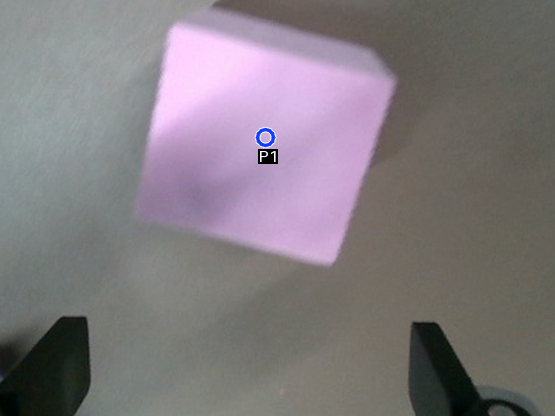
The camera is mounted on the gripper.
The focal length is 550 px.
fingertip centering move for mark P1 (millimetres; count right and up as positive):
5, 64
